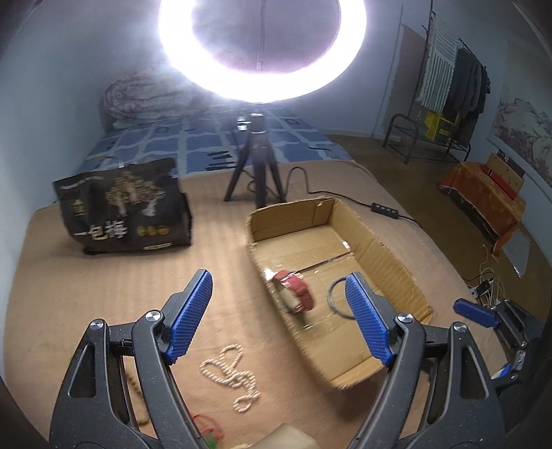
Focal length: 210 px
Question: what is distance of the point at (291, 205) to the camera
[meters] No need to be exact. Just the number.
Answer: 0.33

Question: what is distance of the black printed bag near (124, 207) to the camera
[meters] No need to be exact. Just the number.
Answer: 0.25

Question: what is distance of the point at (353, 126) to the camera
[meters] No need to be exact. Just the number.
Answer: 1.79

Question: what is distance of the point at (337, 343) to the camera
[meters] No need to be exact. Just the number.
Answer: 0.23

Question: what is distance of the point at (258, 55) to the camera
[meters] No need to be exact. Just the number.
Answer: 0.21

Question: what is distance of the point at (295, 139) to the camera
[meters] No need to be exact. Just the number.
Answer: 0.74

